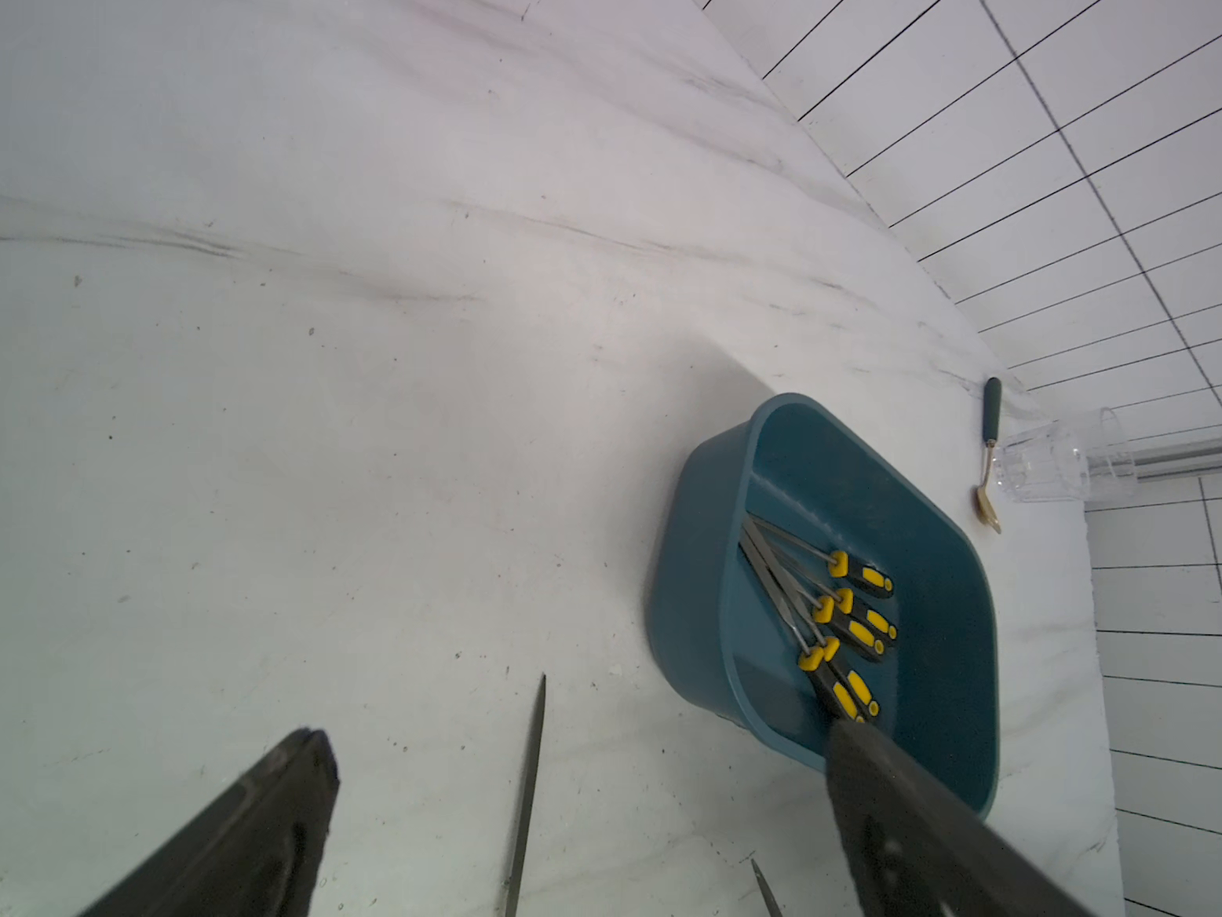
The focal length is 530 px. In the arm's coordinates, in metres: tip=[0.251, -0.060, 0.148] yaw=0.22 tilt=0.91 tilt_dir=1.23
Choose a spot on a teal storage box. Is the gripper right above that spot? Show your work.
Teal storage box: pixel (787, 467)
Going straight down, the gripper lands at: (365, 668)
Gap right in the picture ≈ 0.239 m
Gap up in the picture ≈ 0.098 m
Picture right, in the arm's axes = (cos(yaw), sin(yaw)) = (cos(0.22), sin(0.22)) = (0.976, 0.218)
Picture up, in the arm's axes = (-sin(yaw), cos(yaw)) = (-0.218, 0.976)
Move = gap right × picture right + gap up × picture up = 0.239 × (0.976, 0.218) + 0.098 × (-0.218, 0.976) = (0.212, 0.148) m
Target = tip + move = (0.251, -0.060) + (0.212, 0.148) = (0.463, 0.088) m
Distance to move = √(0.212² + 0.148²) = 0.259 m
Lined up (within 0.02 m)? 0.259 ≥ 0.02, so no
